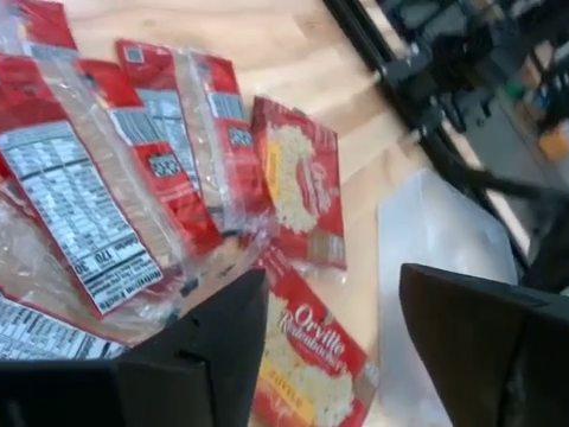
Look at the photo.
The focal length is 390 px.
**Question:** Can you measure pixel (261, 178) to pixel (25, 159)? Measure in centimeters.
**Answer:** 18.2 centimeters

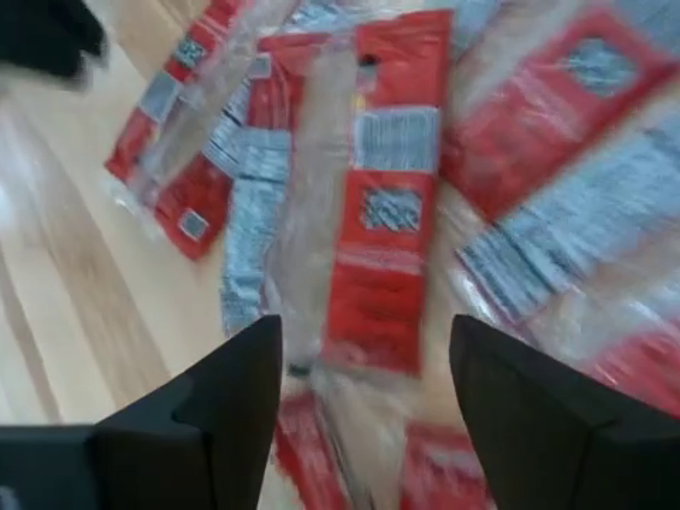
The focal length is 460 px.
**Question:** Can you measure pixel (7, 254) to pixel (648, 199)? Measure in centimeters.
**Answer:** 42.1 centimeters

